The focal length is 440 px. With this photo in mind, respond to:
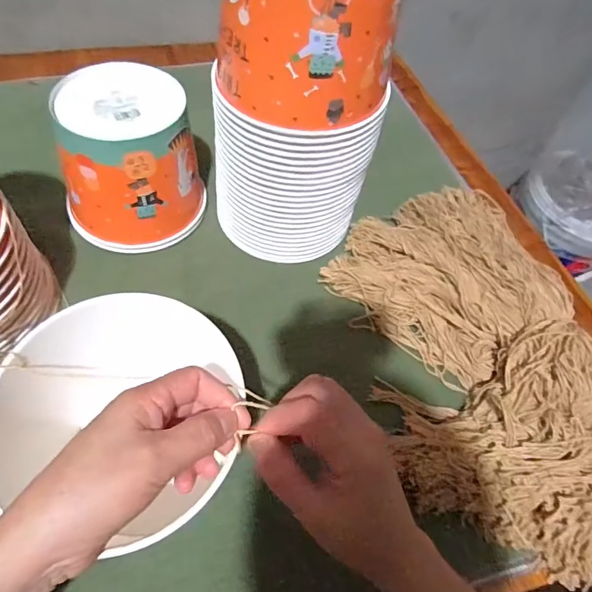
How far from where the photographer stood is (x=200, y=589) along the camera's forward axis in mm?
344

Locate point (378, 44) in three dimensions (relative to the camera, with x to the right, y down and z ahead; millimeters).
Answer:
(62, -193, 335)

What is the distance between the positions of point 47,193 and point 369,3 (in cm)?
47.3

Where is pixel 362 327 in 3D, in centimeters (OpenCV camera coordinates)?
(6.9, 3.3, 47.5)

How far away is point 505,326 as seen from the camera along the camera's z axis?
0.443 meters

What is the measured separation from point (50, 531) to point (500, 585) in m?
0.361

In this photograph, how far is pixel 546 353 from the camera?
0.408 meters

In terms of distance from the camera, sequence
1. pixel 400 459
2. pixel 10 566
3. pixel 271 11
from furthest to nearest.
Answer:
pixel 400 459 > pixel 271 11 > pixel 10 566

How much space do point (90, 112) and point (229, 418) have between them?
0.343 metres

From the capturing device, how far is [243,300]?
1.564ft

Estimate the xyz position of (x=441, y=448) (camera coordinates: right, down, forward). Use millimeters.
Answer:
(122, 129, 387)

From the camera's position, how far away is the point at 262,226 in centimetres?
49.9

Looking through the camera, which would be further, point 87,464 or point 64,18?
point 64,18

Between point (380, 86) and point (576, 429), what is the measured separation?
0.325m

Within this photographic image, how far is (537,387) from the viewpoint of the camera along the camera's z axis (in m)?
0.404

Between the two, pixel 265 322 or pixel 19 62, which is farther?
pixel 19 62

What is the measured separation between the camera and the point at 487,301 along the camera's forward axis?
451mm

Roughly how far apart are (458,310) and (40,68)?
75.4 centimetres

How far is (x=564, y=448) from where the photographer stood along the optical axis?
37.0 centimetres

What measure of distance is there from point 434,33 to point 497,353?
0.756m

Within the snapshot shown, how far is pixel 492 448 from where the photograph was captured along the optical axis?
0.382m

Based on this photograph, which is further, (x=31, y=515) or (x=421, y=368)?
(x=421, y=368)

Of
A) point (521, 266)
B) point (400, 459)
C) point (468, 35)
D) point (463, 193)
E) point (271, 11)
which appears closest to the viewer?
point (271, 11)
